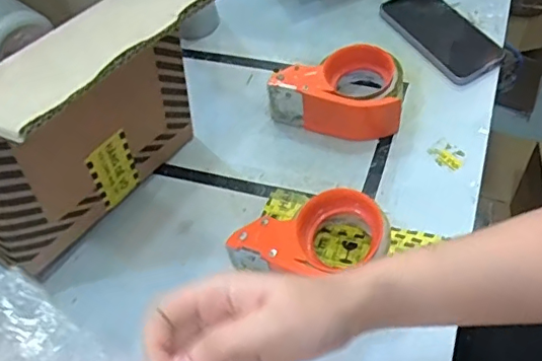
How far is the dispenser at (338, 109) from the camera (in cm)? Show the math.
Edge pixels: (267, 92), (403, 92)
True size ≈ 15.7 cm
Size in pixels = 403 − 267 = 136 px
Focal length ≈ 570 px
Depth = focal length × true size / size in pixels = 570 × 15.7 / 136 = 65.8 cm
